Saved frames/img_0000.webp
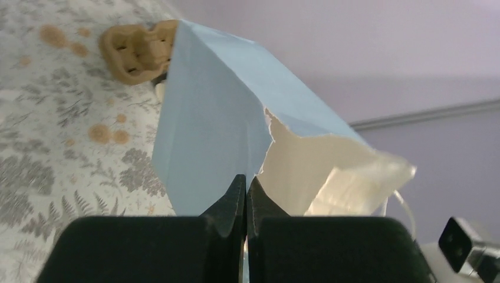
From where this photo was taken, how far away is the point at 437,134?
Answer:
Around 0.866 meters.
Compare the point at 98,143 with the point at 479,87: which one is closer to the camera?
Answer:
It looks like the point at 98,143 is nearer.
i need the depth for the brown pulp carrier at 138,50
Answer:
About 0.519 meters from the camera.
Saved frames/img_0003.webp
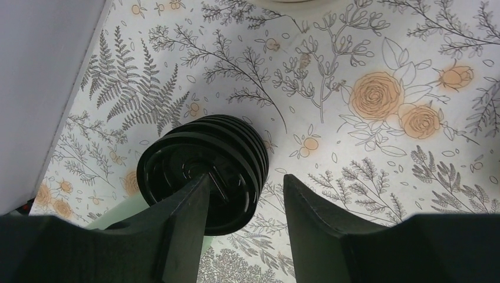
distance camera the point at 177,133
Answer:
It's roughly 0.171 meters from the lens.
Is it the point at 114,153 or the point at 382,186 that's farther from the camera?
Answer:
The more distant is the point at 114,153.
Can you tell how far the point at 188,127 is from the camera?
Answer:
Approximately 0.182 meters.
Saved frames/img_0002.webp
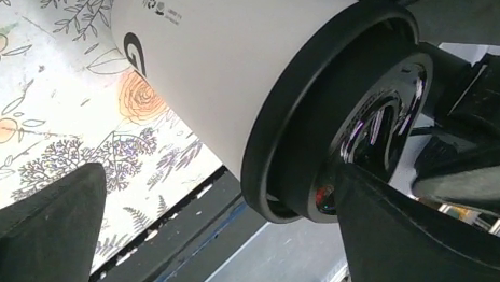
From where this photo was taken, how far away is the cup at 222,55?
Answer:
It's about 0.152 meters away.
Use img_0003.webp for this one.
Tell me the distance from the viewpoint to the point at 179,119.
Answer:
It's 0.258 meters away.
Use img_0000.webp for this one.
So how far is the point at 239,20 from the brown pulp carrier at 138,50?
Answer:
Close to 0.283 meters.
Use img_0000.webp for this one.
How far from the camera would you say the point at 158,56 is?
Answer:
0.522 meters, roughly.
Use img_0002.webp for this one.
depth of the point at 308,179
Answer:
That's 0.143 meters.
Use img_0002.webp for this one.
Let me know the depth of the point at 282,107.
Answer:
0.135 meters, roughly.
